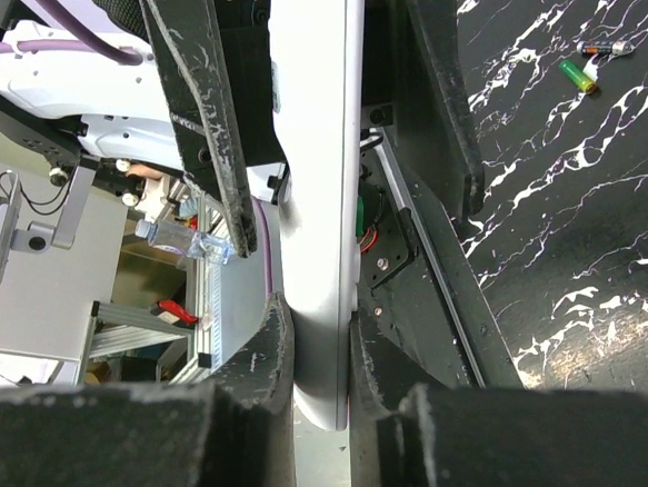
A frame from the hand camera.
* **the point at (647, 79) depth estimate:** 33 cm.
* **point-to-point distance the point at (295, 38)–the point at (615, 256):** 31 cm.
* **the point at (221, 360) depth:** 78 cm.
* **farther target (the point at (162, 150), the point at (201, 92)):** The point at (162, 150).
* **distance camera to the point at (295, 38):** 9 cm.
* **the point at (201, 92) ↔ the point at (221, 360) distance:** 73 cm.
